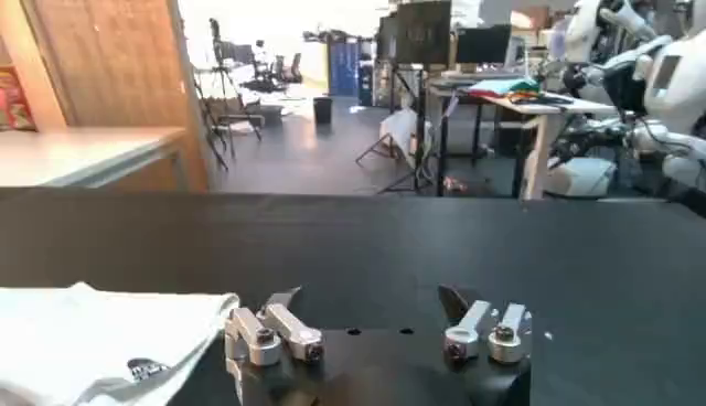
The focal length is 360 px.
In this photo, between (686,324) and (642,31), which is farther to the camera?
(642,31)

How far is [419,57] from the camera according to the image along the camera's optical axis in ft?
6.92

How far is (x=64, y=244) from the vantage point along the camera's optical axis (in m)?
0.49

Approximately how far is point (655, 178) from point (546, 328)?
312.4 cm

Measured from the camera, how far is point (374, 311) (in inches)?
13.92

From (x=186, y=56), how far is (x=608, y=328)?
1.10 meters

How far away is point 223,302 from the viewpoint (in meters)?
0.36

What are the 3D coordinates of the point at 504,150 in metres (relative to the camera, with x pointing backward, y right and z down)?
(-3.841, 1.598, -0.608)

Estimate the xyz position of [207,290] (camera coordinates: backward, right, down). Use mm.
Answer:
(-392, -162, 91)

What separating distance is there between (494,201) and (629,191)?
2.81 meters

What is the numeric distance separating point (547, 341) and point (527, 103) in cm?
141.0

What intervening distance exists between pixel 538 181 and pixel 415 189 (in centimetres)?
93.1

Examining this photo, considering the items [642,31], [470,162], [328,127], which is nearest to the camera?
[642,31]

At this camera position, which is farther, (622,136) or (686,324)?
(622,136)

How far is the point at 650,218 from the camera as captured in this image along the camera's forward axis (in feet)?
1.70

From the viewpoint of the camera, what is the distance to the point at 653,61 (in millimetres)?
1653

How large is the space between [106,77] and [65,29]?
0.19m

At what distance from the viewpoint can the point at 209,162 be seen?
1125 mm

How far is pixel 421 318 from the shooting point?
0.34m

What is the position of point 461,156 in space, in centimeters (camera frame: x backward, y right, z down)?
(-362.3, 106.9, -51.6)

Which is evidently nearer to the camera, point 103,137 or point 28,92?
point 103,137

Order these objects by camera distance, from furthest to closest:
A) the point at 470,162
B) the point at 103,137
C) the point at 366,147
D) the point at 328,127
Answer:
the point at 328,127 > the point at 366,147 > the point at 470,162 > the point at 103,137

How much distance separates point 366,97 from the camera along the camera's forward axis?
6809 millimetres
